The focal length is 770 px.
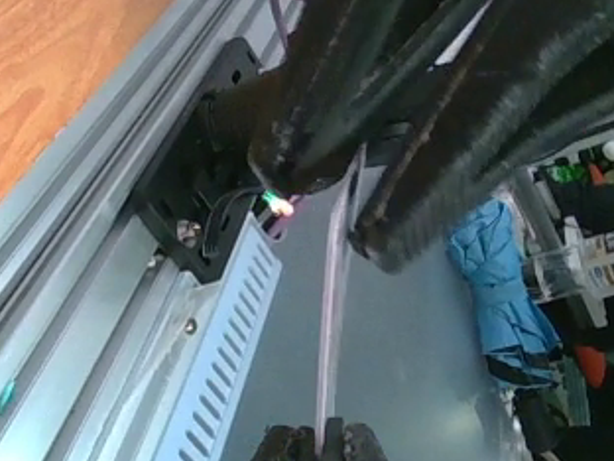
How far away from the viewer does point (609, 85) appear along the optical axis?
4.56 inches

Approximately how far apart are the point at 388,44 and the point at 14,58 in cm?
28.0

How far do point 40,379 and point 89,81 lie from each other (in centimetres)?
15.8

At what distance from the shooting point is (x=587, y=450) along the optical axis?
4.698 ft

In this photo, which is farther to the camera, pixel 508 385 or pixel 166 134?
pixel 508 385

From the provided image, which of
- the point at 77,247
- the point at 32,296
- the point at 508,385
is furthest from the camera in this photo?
the point at 508,385

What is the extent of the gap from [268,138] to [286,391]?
0.378 m

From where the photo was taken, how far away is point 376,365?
0.585 metres

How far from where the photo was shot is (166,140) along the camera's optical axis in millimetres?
425

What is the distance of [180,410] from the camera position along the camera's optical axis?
0.376 meters

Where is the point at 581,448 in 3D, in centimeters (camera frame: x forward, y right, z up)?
(144.0, 50.9, -40.2)

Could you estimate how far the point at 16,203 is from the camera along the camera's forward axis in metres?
0.331

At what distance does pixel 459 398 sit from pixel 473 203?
64.4 centimetres

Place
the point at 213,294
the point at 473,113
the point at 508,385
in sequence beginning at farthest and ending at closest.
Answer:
the point at 508,385 > the point at 213,294 > the point at 473,113

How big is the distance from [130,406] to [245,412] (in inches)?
3.50

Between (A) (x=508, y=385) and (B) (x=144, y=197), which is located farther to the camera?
(A) (x=508, y=385)

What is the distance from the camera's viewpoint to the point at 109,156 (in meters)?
0.393

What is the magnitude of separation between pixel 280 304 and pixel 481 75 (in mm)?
405

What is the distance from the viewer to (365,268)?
2.009 ft

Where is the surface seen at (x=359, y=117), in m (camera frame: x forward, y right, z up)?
(0.114, 0.008, 0.017)

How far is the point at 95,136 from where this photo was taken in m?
0.390

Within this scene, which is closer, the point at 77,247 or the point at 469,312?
the point at 77,247

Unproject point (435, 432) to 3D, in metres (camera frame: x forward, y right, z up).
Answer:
(0.643, 0.106, -0.166)
